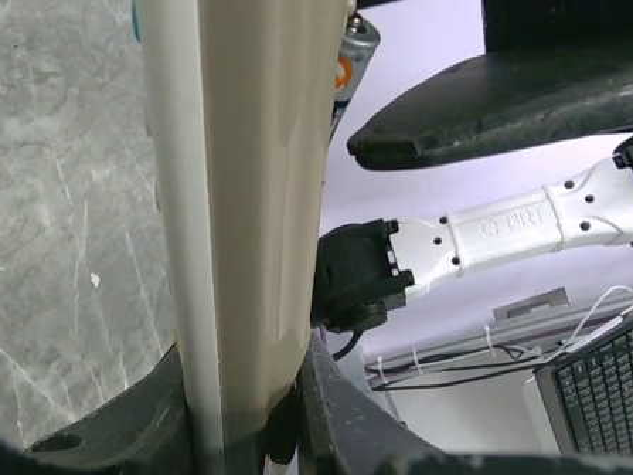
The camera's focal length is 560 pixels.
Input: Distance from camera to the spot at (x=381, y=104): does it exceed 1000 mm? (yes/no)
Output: no
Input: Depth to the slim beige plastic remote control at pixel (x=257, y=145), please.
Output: 62 mm
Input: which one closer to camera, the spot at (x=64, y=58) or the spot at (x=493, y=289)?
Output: the spot at (x=64, y=58)
